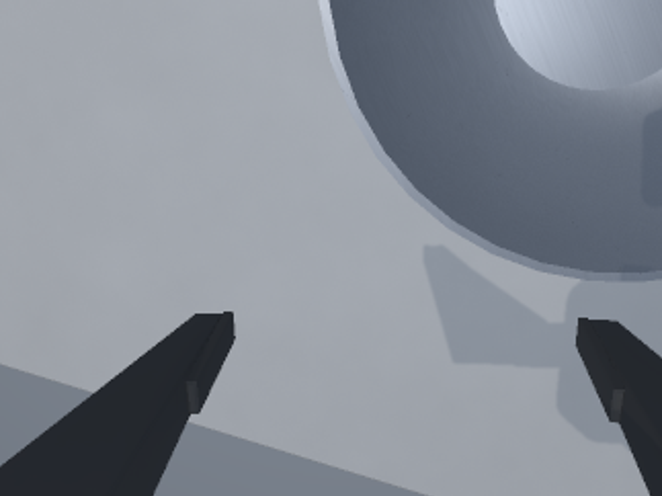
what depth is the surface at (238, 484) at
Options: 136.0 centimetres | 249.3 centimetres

136.0 centimetres

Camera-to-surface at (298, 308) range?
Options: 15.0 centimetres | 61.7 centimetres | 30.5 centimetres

30.5 centimetres

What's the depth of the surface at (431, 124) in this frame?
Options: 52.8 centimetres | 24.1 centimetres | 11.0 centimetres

24.1 centimetres

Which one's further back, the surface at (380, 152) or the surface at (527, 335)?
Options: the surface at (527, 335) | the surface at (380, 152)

the surface at (527, 335)

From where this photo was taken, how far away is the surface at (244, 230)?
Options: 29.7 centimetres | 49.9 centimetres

29.7 centimetres

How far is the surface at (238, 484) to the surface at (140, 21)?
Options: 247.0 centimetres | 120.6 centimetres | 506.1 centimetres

120.6 centimetres

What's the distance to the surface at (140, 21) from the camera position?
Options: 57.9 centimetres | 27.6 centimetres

27.6 centimetres

